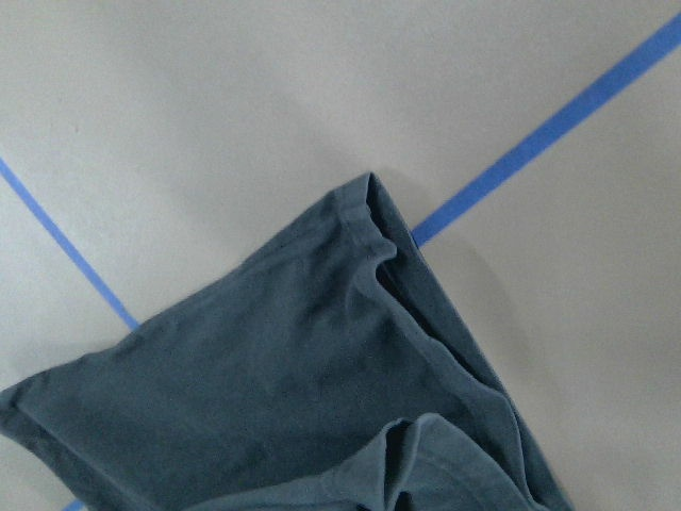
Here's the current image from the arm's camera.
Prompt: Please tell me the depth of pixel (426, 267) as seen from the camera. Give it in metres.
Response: About 0.250 m.

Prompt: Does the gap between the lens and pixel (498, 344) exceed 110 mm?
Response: Yes.

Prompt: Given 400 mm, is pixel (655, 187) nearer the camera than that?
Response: Yes.

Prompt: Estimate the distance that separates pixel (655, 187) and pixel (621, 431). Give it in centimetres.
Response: About 12.1 cm.

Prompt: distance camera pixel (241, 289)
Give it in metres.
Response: About 0.290 m.

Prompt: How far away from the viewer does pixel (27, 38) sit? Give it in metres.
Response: About 0.306 m.

